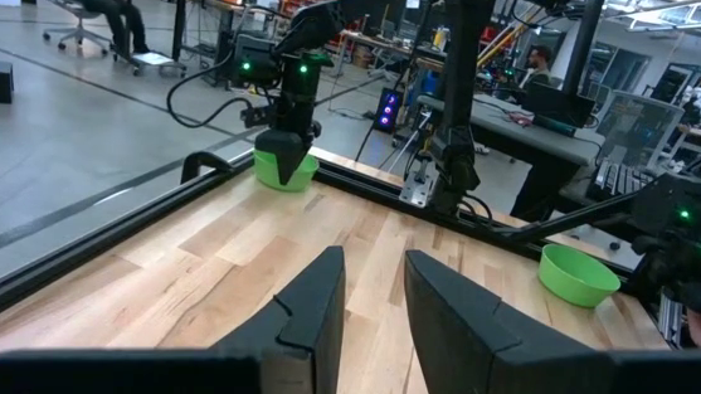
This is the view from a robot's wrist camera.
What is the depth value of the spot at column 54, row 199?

Approx. 1.658 meters.

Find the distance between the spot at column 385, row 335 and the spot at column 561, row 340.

Approx. 0.367 meters.

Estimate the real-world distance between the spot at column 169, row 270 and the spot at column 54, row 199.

Approx. 1.638 meters.

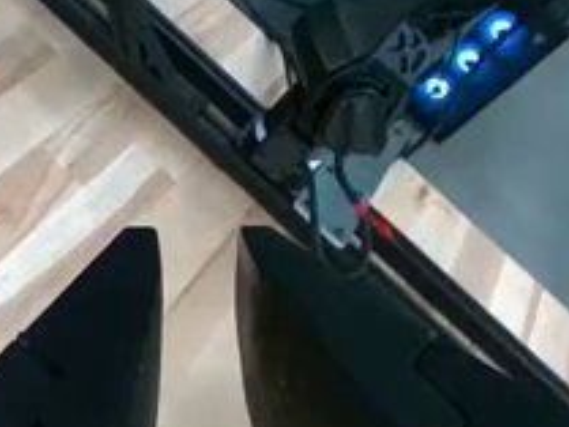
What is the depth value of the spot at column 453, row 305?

Approx. 0.760 meters.

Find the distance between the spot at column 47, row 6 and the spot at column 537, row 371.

Approx. 0.499 meters.

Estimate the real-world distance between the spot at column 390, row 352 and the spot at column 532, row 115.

Approx. 3.059 meters.

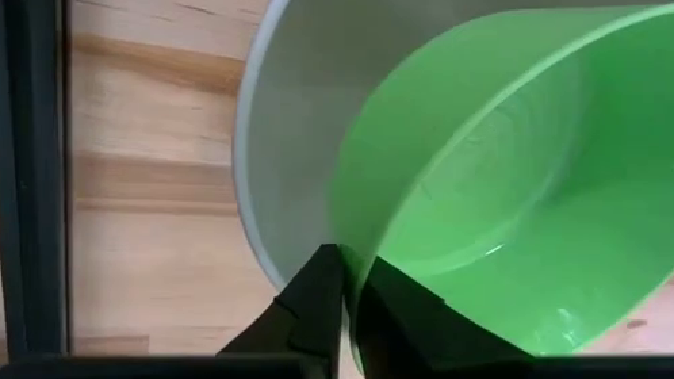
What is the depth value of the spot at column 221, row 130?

Approx. 0.179 meters.

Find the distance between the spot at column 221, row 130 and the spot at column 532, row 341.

Approx. 0.135 meters.

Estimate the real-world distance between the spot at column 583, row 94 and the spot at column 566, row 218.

Approx. 0.041 meters.

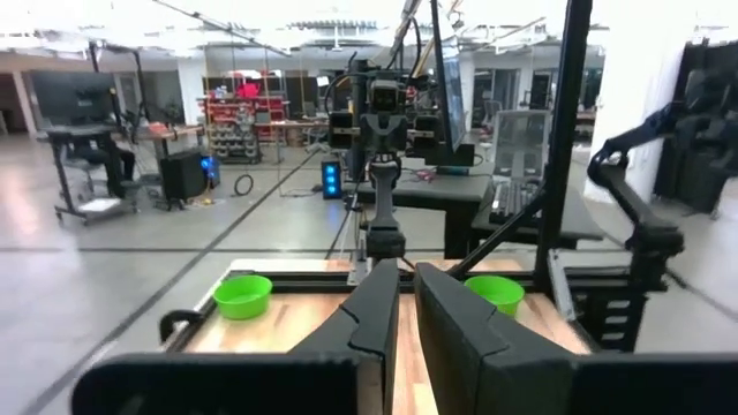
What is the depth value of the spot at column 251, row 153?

Approx. 3.989 meters.

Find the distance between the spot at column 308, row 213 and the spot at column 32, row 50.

Approx. 3.332 meters.

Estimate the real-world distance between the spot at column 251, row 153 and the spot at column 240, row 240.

Approx. 1.621 meters.

